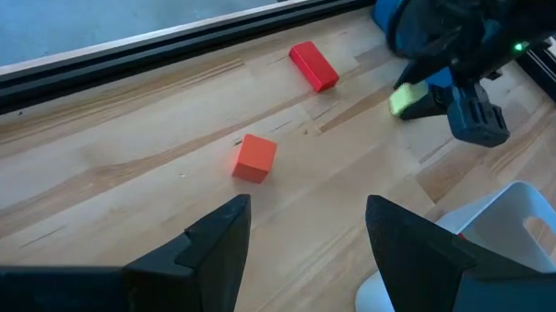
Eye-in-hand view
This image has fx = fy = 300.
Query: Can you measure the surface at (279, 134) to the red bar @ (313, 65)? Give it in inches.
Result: 3.9
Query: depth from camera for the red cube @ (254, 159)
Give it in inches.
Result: 10.1
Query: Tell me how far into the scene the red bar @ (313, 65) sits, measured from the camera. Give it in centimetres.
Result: 34.7
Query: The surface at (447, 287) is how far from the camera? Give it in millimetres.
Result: 63
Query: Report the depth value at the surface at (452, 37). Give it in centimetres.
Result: 27.5
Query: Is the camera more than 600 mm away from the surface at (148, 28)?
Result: yep
